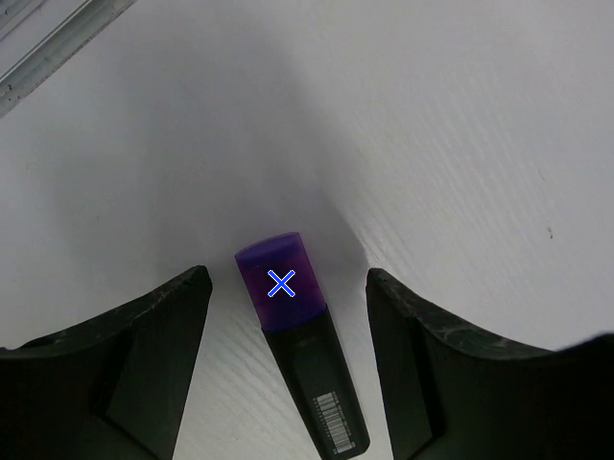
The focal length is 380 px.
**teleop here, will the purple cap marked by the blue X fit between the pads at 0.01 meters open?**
no

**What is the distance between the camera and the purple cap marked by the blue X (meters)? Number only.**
0.136

